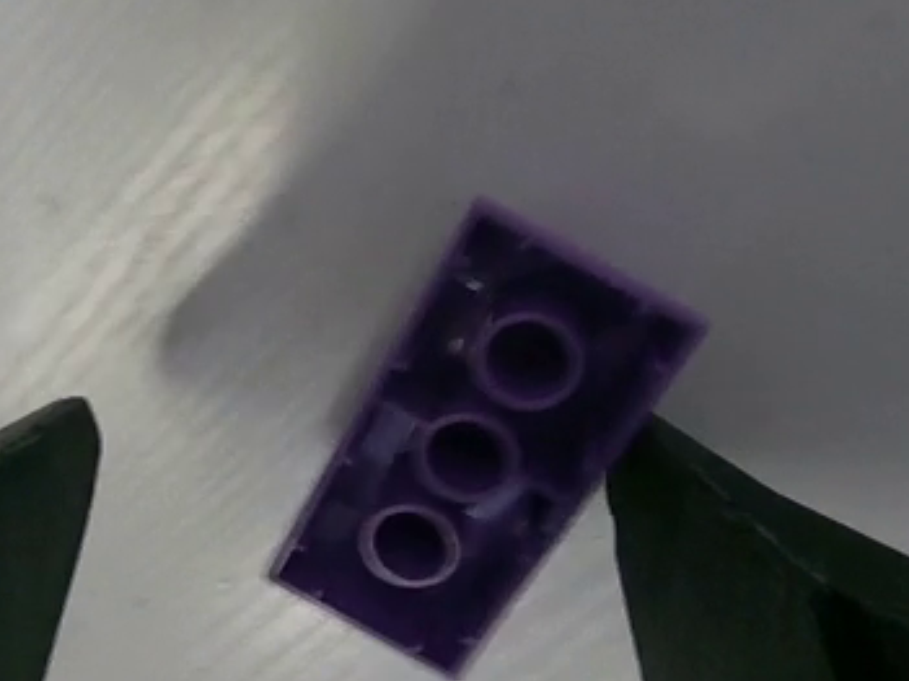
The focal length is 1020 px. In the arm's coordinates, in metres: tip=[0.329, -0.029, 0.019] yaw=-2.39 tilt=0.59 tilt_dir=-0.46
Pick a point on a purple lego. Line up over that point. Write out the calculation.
Purple lego: at (488, 433)
Where the gripper would land: (350, 424)
Offset right in the picture: about 0.022 m
Offset up in the picture: about 0.004 m
Picture right, in the arm's axes = (cos(yaw), sin(yaw)) = (cos(-2.39), sin(-2.39)) = (-0.731, -0.683)
Picture up, in the arm's axes = (-sin(yaw), cos(yaw)) = (0.683, -0.731)
Move = offset right * picture right + offset up * picture up = 0.022 * (-0.731, -0.683) + 0.004 * (0.683, -0.731) = (-0.013, -0.018) m
New position = tip + move = (0.329, -0.029) + (-0.013, -0.018) = (0.316, -0.047) m
Distance to move = sqrt((-0.013)^2 + (-0.018)^2) = 0.022 m
Lined up before the move (within 0.02 m)? 0.022 >= 0.02, so no
